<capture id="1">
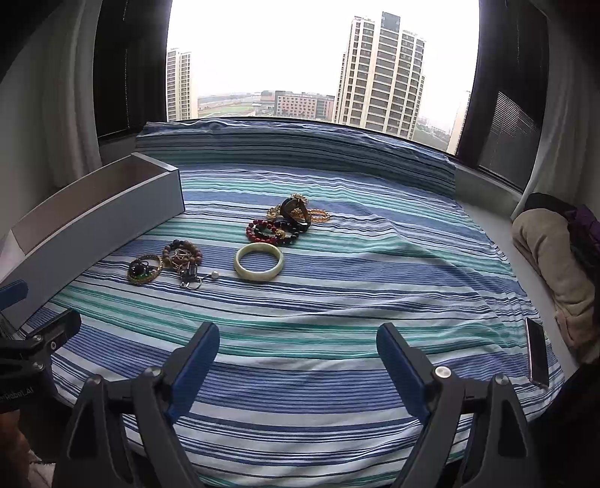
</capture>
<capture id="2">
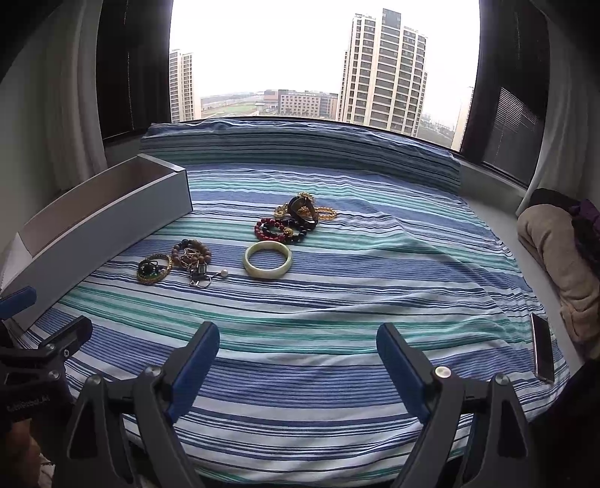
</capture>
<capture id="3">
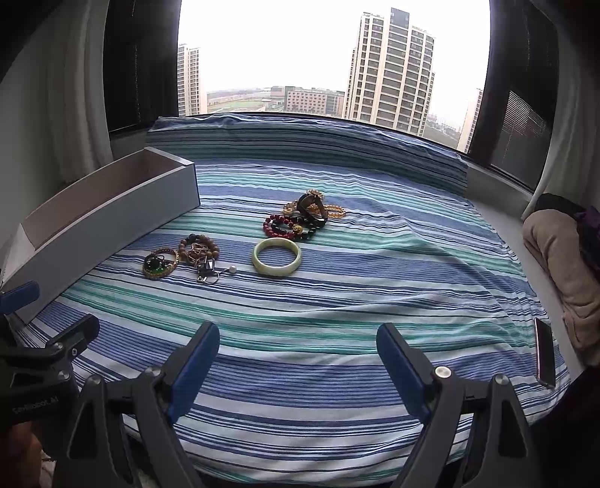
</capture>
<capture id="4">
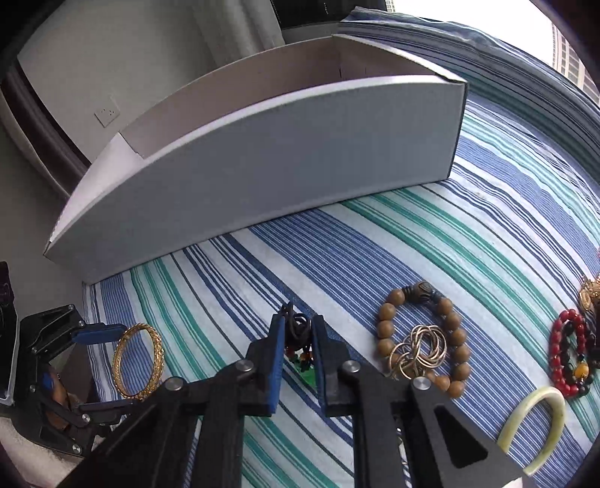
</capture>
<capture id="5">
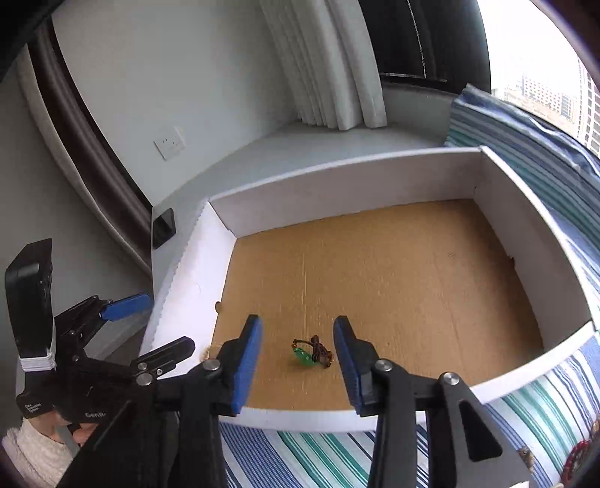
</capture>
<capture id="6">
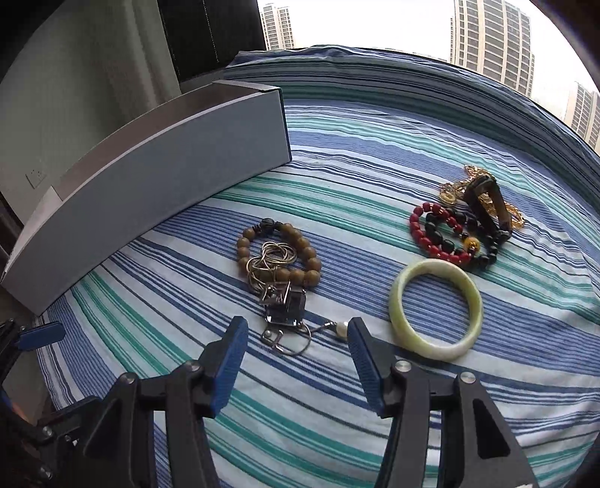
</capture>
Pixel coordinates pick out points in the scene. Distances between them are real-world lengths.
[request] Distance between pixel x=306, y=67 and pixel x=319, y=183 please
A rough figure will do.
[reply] Approximately 0.41 metres.
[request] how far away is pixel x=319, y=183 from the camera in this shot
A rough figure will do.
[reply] Approximately 0.24 metres.
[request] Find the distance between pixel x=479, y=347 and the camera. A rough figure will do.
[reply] Approximately 0.12 metres.
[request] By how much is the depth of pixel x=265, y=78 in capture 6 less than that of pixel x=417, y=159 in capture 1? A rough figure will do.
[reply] 0.18 metres.
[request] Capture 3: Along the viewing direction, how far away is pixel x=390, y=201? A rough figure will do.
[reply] Approximately 0.53 metres.
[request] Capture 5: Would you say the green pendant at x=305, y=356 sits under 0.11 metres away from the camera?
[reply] No.
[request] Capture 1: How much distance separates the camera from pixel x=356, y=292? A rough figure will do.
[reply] Approximately 0.32 metres.
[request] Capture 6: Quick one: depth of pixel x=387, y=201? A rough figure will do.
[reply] Approximately 0.21 metres.
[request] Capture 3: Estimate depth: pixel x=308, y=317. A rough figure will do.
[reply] Approximately 0.28 metres.
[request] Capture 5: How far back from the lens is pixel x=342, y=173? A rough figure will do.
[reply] Approximately 0.30 metres.
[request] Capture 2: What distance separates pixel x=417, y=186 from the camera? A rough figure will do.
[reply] Approximately 0.65 metres.
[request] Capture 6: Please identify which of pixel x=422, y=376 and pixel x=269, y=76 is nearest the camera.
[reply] Pixel x=422, y=376.
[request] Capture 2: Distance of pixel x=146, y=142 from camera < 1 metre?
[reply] Yes.
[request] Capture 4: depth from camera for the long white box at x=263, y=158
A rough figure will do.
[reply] Approximately 0.14 metres.
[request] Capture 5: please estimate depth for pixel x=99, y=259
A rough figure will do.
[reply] Approximately 0.88 metres.
